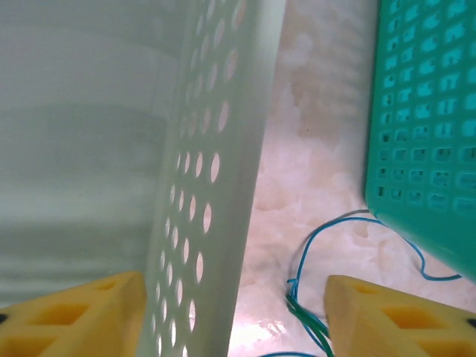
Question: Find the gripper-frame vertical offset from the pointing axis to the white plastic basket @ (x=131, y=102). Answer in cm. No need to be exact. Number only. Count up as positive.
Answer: 5

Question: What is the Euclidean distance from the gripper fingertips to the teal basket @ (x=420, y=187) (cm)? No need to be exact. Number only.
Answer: 11

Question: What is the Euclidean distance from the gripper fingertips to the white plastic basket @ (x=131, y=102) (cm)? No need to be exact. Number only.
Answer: 10

